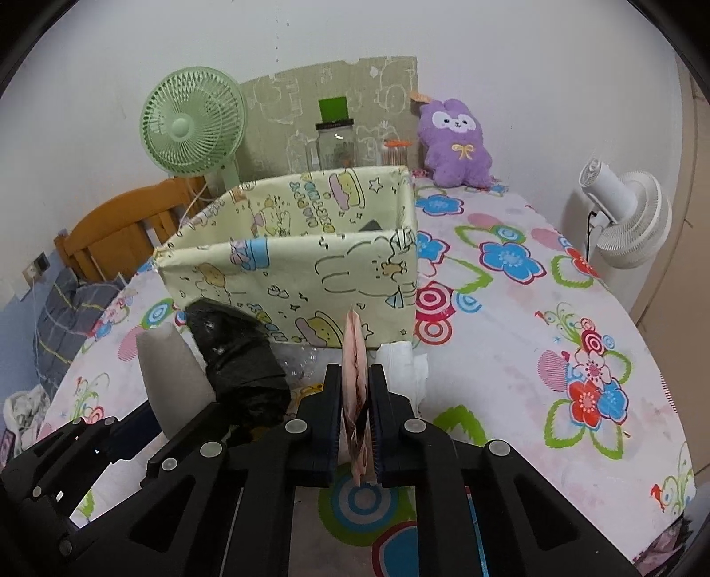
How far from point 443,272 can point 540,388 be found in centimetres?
15.0

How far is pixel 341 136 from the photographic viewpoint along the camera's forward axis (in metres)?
0.424

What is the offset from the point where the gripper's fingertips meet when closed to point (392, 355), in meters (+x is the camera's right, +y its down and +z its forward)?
(0.025, -0.002, 0.050)

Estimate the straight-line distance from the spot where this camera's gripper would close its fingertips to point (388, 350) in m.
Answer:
0.059

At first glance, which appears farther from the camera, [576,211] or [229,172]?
[576,211]

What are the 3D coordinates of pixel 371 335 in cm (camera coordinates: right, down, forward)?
(1.3, 2.2, 19.4)

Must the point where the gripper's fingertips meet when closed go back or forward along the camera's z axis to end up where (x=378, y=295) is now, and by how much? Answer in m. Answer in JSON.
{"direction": "forward", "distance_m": 0.039}

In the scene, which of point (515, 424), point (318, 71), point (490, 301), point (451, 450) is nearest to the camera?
point (451, 450)

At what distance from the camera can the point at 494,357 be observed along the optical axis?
18.4 cm

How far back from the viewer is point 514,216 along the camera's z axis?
35.5 cm

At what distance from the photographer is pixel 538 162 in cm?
51.9

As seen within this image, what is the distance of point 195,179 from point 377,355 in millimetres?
664

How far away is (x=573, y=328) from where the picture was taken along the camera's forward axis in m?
0.187

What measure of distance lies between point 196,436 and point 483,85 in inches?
29.07

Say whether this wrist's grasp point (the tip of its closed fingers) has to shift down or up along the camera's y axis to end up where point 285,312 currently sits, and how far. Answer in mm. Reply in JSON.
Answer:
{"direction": "up", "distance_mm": 30}

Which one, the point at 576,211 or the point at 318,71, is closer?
the point at 318,71

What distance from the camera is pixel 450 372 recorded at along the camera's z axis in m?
0.182

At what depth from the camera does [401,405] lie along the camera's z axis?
9.1cm

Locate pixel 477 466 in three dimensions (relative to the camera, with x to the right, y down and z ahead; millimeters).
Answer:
(36, 47, 62)

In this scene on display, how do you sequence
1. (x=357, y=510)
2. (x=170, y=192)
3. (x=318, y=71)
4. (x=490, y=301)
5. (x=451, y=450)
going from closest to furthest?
(x=451, y=450), (x=357, y=510), (x=490, y=301), (x=318, y=71), (x=170, y=192)

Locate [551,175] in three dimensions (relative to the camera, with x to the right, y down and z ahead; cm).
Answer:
(54.0, -34.8, 53.5)

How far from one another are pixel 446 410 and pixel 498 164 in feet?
2.105

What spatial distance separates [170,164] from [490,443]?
1.871 feet

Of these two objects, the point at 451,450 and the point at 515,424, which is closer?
the point at 451,450

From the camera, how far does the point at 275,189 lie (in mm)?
276

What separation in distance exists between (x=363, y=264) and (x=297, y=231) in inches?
7.01

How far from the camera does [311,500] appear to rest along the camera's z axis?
127mm
